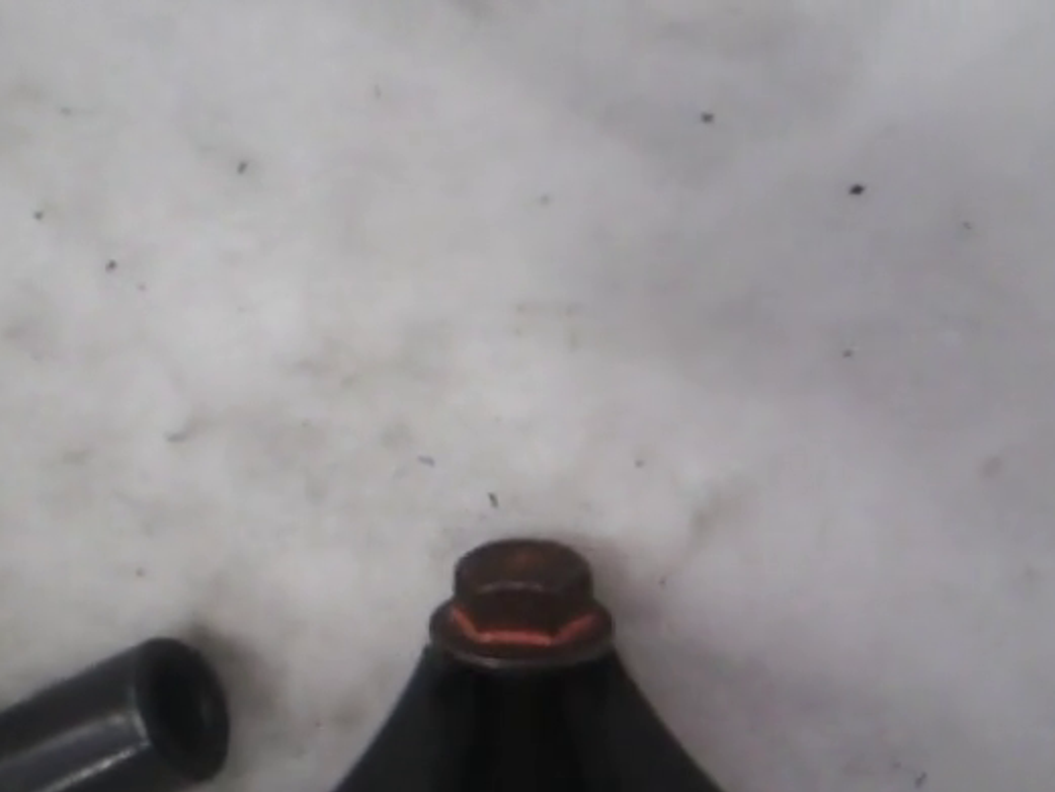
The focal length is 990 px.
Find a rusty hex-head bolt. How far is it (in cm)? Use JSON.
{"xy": [523, 604], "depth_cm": 10.4}
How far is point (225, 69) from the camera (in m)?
0.106
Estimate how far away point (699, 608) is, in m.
0.115
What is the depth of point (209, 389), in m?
0.113
